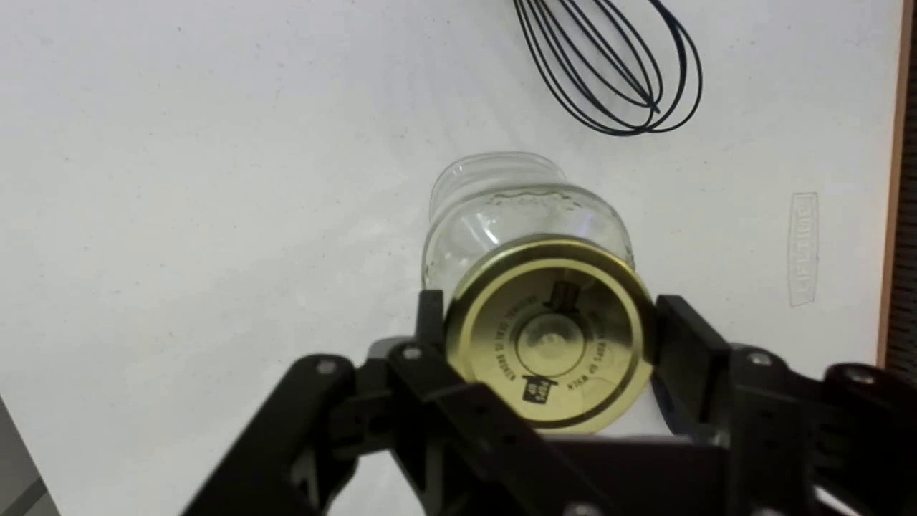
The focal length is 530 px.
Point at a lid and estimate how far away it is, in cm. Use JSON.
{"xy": [549, 316], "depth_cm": 15.8}
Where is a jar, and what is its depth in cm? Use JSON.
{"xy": [526, 249], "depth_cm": 15.4}
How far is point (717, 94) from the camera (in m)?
0.31
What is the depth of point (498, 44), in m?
0.30
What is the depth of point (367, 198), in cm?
32.6
